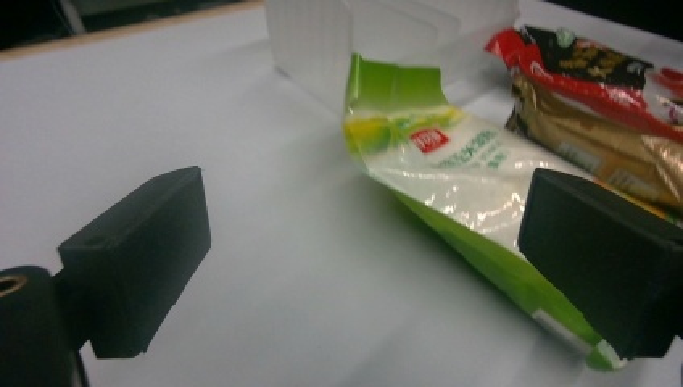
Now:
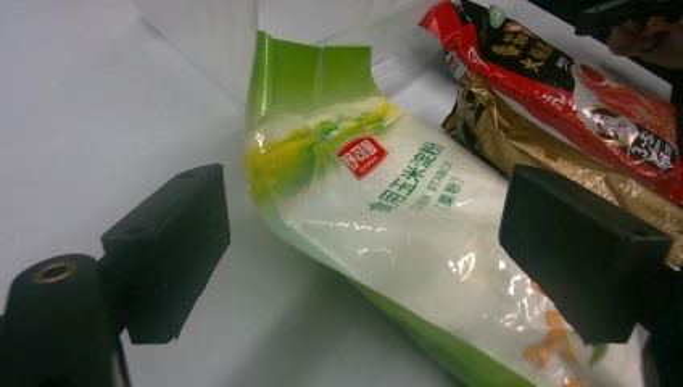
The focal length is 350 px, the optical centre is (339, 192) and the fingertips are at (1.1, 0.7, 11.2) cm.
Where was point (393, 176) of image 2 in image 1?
[452, 152]
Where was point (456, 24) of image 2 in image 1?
[518, 45]
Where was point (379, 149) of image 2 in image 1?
[443, 137]
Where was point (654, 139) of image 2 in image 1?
out of view
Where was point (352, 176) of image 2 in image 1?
[419, 151]
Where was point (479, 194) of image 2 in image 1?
[522, 160]
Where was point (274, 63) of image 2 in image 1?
[363, 76]
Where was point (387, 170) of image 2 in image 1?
[448, 149]
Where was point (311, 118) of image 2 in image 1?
[389, 115]
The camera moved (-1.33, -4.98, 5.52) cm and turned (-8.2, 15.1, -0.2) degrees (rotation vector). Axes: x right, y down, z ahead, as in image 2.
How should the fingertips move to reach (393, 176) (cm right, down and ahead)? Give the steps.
Same point in image 1: (452, 152)
Lens distortion: small
With the camera's turn undone = (452, 152) rotated by (8.2, -15.1, 0.2) degrees = (358, 103)
Shift in y = 103 - 176 = -73 px
Pixels from centre = 103 - 192 = -89 px
Depth = (focal length · move down - pixels from centre · move ahead) / shift = (350 · (-4.98) - (-89) · 5.52) / (-73) = (-1743 - (-491.28)) / (-73) = -1251.72 / (-73) = 17.1 cm
Right of the camera = (x - centre x) · depth / focal length = (393 - 339) · 17.1 / 350 = 2.6 cm
Down from the camera = (y - centre y) · depth / focal length = (176 - 192) · 17.1 / 350 = -0.8 cm
From the fingertips = (right, down, depth) - fingertips = (2.6, -0.8, 17.1) - (1.1, 0.7, 11.2) = (1.5, -1.5, 5.9) cm
Between the fingers? no
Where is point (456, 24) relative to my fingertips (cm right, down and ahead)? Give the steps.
Same point in image 1: (518, 45)
Lens distortion: small
With the camera's turn undone = (518, 45) rotated by (8.2, -15.1, 0.2) degrees = (422, 0)
Shift in x = 422 - 456 = -34 px
Pixels from centre = 422 - 339 = 83 px
Depth = (focal length · move right - pixels from centre · move ahead) / shift = (350 · (-1.33) - 83 · 5.52) / (-34) = (-465.5 - 458.16) / (-34) = -923.66 / (-34) = 27.2 cm
Right of the camera ≈ 9.2 cm
Down from the camera ≈ -13.2 cm
From the fingertips = (right, down, depth) - fingertips = (9.2, -13.2, 27.2) - (1.1, 0.7, 11.2) = (8.1, -13.9, 16.0) cm
Between the fingers? no
